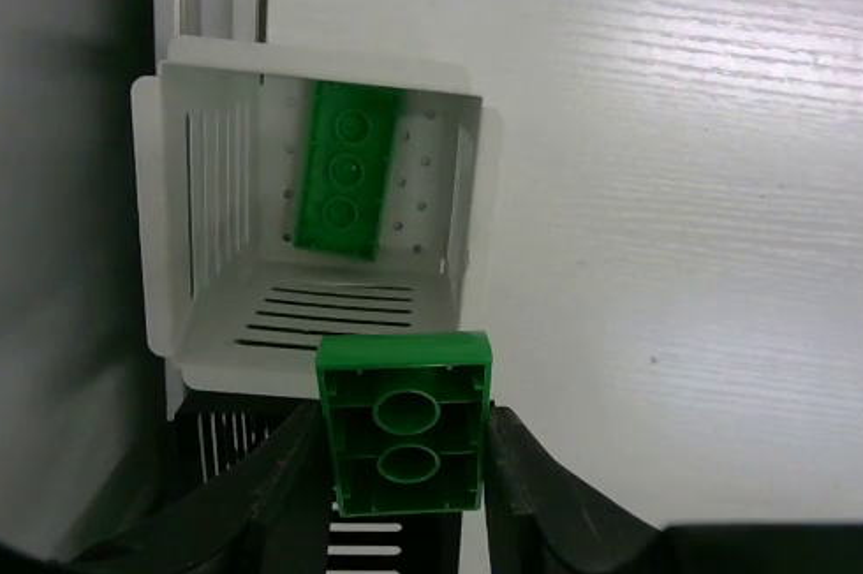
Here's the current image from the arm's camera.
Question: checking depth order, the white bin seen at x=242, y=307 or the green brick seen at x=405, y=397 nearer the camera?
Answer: Going with the green brick.

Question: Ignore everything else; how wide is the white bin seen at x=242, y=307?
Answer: My estimate is 8.3 centimeters.

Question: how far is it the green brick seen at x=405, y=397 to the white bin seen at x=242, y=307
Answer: My estimate is 10.2 centimeters.

